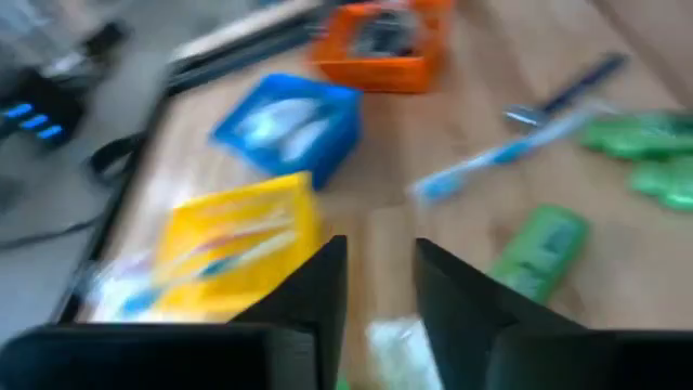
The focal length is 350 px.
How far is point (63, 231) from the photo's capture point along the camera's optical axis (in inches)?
86.84

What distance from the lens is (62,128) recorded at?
9.627 feet

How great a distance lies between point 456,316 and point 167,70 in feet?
2.521

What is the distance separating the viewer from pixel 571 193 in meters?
0.274

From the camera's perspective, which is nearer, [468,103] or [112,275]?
[112,275]

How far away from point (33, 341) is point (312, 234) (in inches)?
11.34

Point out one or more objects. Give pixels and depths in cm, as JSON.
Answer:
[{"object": "packet", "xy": [400, 349], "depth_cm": 24.6}, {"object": "tube", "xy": [537, 255], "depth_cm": 23.3}]

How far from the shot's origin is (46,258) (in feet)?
6.911

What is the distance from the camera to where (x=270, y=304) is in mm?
65

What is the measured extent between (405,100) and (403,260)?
20.0 centimetres

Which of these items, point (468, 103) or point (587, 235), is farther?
point (468, 103)

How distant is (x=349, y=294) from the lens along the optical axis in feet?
0.978

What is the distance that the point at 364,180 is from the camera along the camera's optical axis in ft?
1.190

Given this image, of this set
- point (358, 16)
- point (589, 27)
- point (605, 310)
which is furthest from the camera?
point (358, 16)

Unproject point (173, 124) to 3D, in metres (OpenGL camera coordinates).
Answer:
(-0.295, 0.125, -0.589)

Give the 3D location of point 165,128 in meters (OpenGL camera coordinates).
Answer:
(-0.311, 0.118, -0.590)

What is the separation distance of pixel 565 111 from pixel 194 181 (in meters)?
0.439

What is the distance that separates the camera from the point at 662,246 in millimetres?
232
